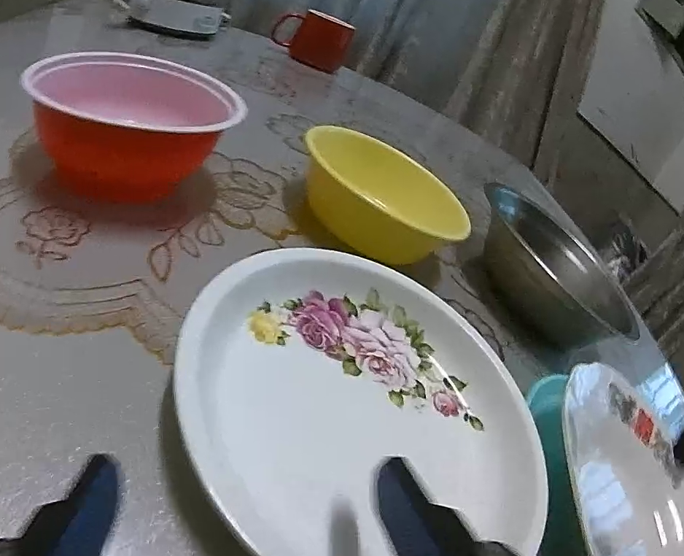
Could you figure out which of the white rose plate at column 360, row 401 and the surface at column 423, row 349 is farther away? surface at column 423, row 349
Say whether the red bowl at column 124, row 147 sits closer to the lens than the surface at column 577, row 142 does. Yes
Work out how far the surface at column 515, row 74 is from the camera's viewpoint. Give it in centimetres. 164.4
